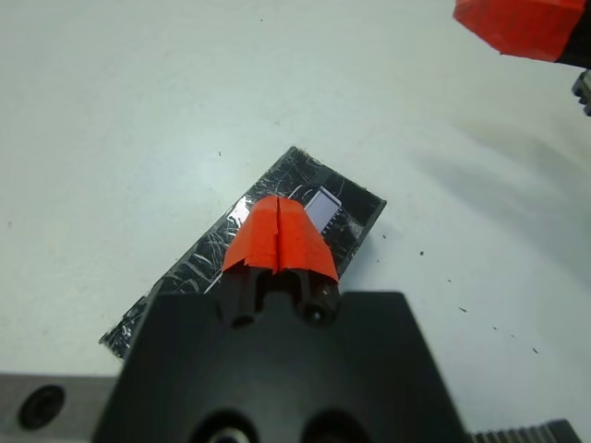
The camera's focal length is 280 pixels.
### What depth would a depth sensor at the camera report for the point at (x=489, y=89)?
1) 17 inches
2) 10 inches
2)

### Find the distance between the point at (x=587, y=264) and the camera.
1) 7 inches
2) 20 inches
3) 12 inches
1)

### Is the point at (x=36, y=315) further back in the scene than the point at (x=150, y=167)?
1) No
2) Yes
1)

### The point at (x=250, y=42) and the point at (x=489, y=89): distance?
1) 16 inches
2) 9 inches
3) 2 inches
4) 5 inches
2)

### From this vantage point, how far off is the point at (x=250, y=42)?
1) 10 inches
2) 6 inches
1)

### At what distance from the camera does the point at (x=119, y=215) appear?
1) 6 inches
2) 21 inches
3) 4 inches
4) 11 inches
1)

